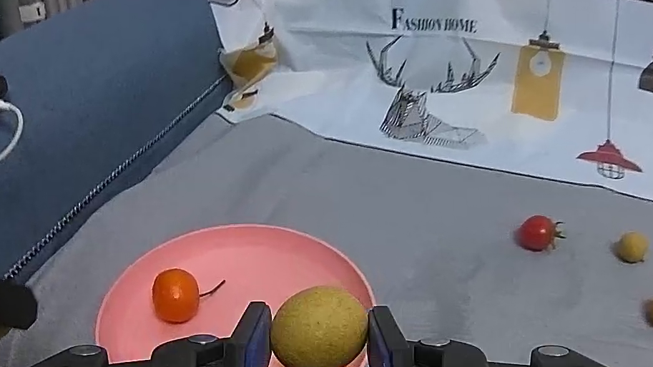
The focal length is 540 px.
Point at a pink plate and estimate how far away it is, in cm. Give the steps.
Position in the image: (263, 262)
Opposite edges: (99, 311), (344, 255)
Size in pixels = √((344 − 99)² + (311 − 255)²) = 251 px
Real size ≈ 19.2 cm
Distance = focal length × real size / size in pixels = 540 × 19.2 / 251 = 41.3 cm
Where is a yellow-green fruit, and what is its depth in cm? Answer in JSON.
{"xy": [319, 327], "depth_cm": 12.9}
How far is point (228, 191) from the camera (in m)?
0.524
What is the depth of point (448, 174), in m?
0.552
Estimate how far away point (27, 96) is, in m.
0.407
